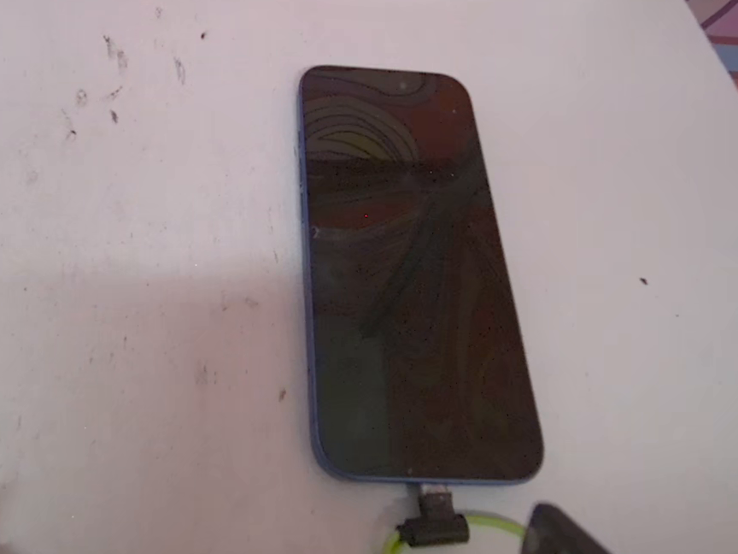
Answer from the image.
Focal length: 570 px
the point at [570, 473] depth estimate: 8 inches
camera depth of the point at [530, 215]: 10 inches
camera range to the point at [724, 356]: 10 inches
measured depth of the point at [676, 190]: 11 inches
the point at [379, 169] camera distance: 9 inches
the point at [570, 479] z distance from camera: 8 inches
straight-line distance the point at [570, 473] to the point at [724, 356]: 3 inches
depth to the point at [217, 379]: 7 inches
